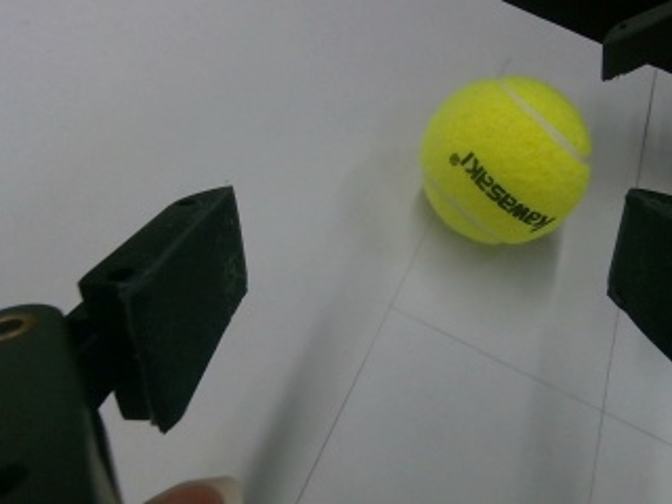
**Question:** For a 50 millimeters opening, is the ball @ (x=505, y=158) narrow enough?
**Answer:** No.

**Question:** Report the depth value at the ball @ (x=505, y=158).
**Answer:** 0.155 meters.

